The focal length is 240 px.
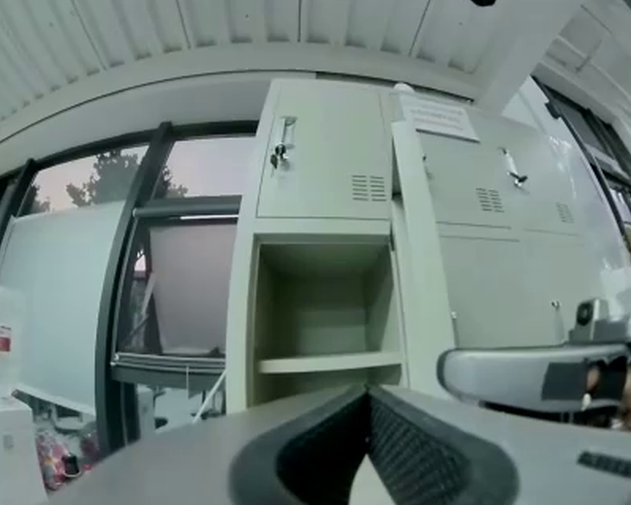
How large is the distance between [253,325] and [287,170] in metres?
0.294

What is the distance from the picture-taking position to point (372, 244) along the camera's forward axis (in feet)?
1.426

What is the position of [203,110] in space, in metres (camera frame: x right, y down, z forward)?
(-0.784, -0.948, 1.484)

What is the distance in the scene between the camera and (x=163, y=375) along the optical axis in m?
1.017

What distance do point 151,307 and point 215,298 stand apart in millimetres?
414

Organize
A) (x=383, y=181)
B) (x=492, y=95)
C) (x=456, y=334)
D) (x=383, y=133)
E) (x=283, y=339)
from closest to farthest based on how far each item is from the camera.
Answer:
1. (x=456, y=334)
2. (x=383, y=181)
3. (x=383, y=133)
4. (x=283, y=339)
5. (x=492, y=95)

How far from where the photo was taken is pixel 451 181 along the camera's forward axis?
1.523 feet

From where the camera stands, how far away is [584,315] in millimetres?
97

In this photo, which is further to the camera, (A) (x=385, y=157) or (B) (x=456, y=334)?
(A) (x=385, y=157)

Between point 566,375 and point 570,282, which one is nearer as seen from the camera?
point 566,375

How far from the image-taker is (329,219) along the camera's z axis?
425 mm

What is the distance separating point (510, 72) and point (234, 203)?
1.852 m

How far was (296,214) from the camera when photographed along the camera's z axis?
430mm

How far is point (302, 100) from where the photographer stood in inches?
21.93

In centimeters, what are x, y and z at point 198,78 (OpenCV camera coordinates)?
(-78.4, -109.2, 132.9)

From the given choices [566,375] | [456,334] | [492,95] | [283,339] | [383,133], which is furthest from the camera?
[492,95]

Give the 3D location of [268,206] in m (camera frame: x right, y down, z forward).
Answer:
(-0.086, -0.082, 0.437)

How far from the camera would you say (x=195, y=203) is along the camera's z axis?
126.5 cm

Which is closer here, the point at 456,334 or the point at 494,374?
the point at 494,374

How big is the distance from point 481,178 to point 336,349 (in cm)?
64.2

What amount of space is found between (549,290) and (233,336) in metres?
0.632

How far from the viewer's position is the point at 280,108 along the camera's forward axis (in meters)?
0.545

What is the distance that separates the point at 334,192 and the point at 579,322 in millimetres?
412
